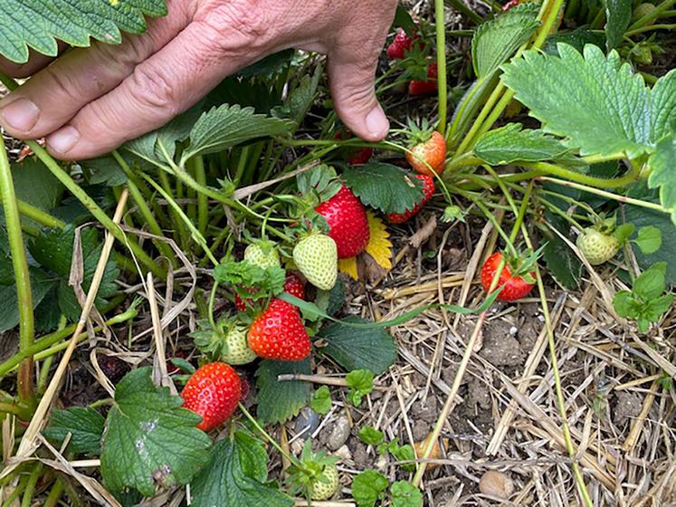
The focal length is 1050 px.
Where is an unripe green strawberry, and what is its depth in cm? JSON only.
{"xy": [318, 260], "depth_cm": 58.3}
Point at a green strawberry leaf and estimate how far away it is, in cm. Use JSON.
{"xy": [150, 438], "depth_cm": 54.6}
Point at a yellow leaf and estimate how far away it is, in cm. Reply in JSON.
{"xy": [379, 242], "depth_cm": 67.5}
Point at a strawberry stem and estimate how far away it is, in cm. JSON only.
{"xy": [271, 439], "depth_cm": 58.7}
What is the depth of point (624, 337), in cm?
65.6
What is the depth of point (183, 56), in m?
0.559
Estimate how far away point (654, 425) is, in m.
0.636
